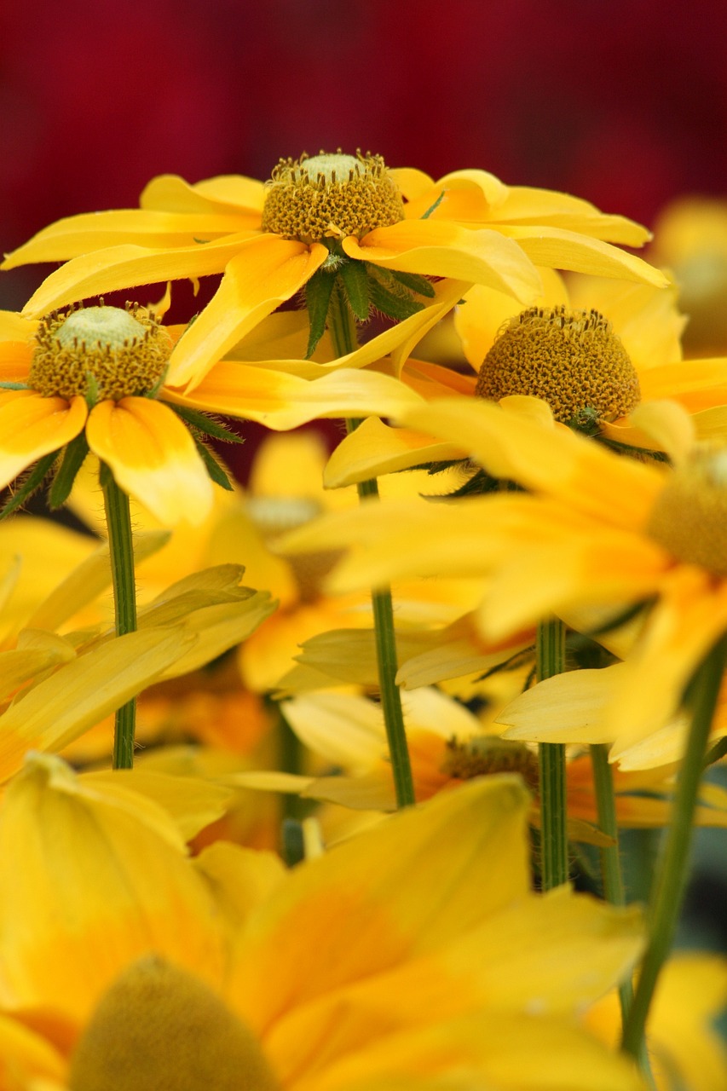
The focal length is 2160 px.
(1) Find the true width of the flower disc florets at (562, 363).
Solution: 0.9 inches
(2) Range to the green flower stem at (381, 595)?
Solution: 12.8 inches
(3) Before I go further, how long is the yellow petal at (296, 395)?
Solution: 1.4 inches
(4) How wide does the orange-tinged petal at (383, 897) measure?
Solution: 0.6 inches
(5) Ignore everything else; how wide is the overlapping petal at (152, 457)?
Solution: 0.5 inches
